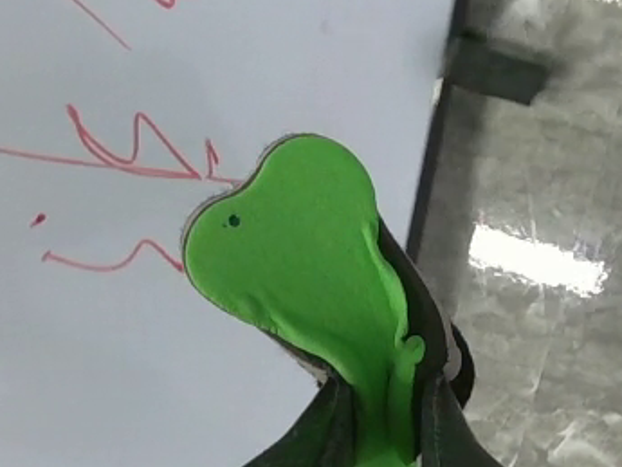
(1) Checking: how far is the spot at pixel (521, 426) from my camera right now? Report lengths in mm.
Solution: about 265mm
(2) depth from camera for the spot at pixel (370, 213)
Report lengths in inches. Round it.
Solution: about 5in
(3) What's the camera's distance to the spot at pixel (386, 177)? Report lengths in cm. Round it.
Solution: about 27cm
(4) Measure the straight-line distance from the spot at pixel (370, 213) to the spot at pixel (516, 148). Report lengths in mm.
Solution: about 125mm
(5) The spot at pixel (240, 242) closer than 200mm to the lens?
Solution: yes
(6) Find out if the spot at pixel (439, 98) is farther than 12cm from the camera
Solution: yes
